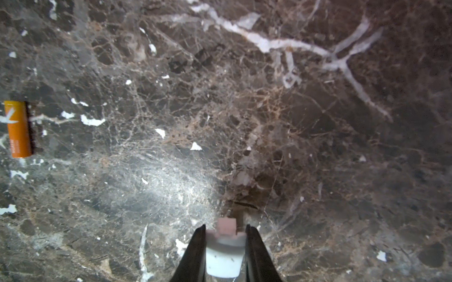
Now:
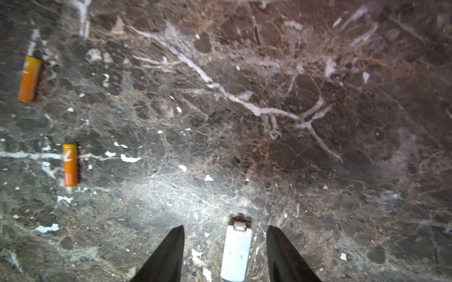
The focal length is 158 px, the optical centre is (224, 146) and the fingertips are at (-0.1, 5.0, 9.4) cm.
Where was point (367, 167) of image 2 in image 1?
[430, 128]
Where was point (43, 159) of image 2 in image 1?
out of view
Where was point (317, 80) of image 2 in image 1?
out of view
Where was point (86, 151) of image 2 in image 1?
[38, 111]
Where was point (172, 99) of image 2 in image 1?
[143, 32]
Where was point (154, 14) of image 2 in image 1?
out of view
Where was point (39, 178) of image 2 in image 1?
out of view
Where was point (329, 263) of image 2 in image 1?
[360, 263]
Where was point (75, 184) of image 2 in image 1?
[28, 154]
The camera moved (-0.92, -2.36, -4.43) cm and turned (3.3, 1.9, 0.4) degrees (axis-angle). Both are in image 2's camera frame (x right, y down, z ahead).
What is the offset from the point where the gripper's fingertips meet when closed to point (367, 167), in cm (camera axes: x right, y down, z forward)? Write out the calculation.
In image 1: (430, 128)
Lens distortion: small
Corrected for the turn = (430, 128) rotated by (-3.3, -1.9, -0.4) degrees = (415, 136)
Disparity in x = 415 - 367 = 48 px
Pixels from centre = 415 - 224 = 191 px
Depth = (focal length * move right - pixels from centre * move ahead) / disparity = (158 * (-0.92) - 191 * (-4.43)) / 48 = (-145.36 - (-846.13)) / 48 = 700.77 / 48 = 14.6 cm
Right of the camera = (x - centre x) * depth / focal length = (367 - 224) * 14.6 / 158 = 13.2 cm
Down from the camera = (y - centre y) * depth / focal length = (167 - 146) * 14.6 / 158 = 1.9 cm
From the fingertips = (right, down, depth) - fingertips = (13.2, 1.9, 14.6) - (-0.1, 5.0, 9.4) = (13.3, -3.1, 5.2) cm
Between the fingers? no
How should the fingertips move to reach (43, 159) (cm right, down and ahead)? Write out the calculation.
In image 1: out of view, so can't triangulate
Depth: about 17.7 cm
Right of the camera = (x - centre x) * depth / focal length = (43 - 224) * 17.7 / 158 = -20.3 cm
Down from the camera = (y - centre y) * depth / focal length = (159 - 146) * 17.7 / 158 = 1.5 cm
From the fingertips = (right, down, depth) - fingertips = (-20.3, 1.5, 17.7) - (-0.1, 5.0, 9.4) = (-20.2, -3.5, 8.3) cm
Between the fingers? no
